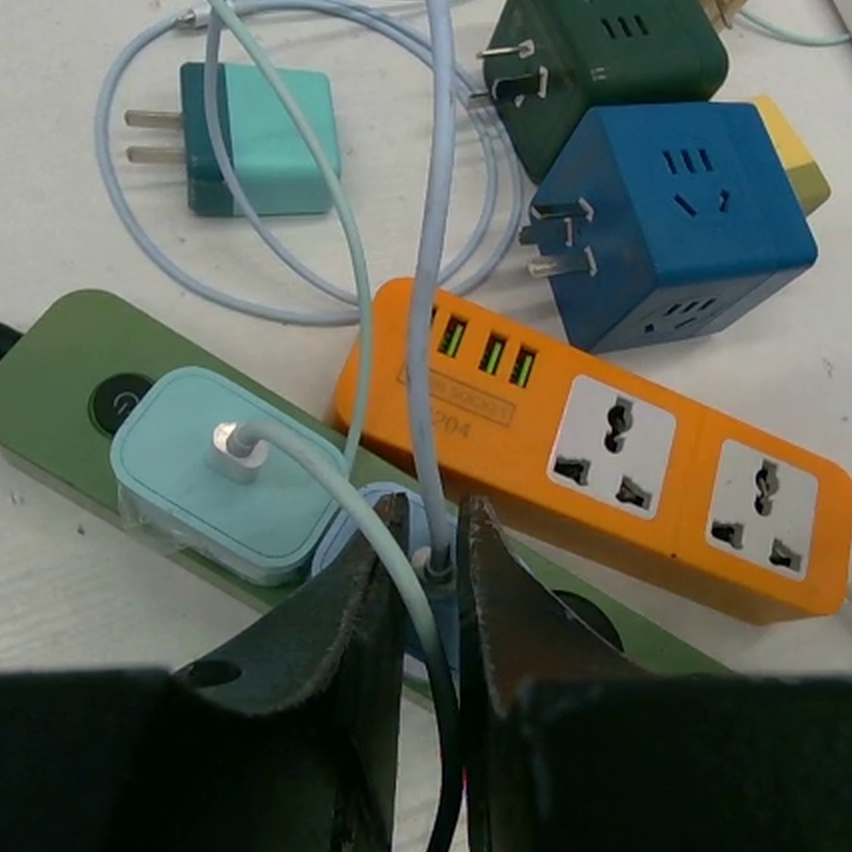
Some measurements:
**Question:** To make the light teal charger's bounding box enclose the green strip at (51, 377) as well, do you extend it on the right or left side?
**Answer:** left

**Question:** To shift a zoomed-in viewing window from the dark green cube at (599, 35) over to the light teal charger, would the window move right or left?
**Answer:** left

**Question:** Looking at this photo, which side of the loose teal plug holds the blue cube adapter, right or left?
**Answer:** right

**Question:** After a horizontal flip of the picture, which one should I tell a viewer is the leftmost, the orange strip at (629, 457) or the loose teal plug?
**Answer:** the orange strip

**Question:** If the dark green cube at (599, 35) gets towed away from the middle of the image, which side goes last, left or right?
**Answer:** left

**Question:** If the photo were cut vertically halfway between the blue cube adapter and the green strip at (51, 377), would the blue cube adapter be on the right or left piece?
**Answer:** right

